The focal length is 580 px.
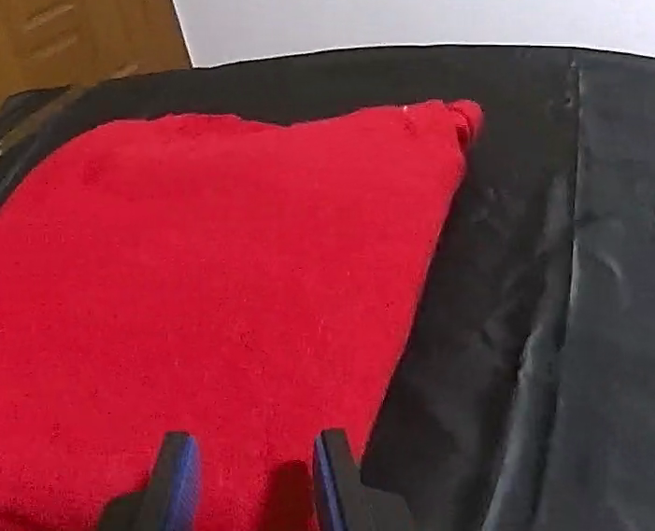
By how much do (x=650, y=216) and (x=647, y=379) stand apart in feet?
0.378

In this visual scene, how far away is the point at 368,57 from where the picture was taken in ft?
1.758

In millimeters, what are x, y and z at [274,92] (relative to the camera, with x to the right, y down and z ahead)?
(-45, -154, 499)

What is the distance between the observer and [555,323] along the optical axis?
23.3cm

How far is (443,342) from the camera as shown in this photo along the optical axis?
0.237 m

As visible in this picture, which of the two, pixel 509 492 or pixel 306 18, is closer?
pixel 509 492

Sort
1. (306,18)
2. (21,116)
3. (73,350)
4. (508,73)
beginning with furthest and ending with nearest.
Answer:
(306,18), (21,116), (508,73), (73,350)

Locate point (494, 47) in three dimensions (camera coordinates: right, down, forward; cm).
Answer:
(16.3, -20.7, 50.7)

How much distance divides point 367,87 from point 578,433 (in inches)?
14.03

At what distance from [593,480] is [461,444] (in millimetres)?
50

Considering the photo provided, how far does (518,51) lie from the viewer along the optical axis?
490 mm

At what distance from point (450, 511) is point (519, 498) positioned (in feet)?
0.078

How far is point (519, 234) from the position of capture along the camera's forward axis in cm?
28.5

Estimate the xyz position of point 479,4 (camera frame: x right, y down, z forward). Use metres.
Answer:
(0.455, -0.752, 1.511)

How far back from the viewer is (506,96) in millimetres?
418

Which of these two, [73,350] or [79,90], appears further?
[79,90]

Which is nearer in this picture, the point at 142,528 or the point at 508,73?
the point at 142,528

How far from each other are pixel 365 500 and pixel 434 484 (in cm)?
9.8

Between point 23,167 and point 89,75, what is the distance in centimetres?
122.8

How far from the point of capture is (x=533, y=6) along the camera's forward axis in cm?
144.9

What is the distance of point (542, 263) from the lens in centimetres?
26.4

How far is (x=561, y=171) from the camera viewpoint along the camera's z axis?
325mm

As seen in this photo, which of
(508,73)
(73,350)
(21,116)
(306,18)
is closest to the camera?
(73,350)
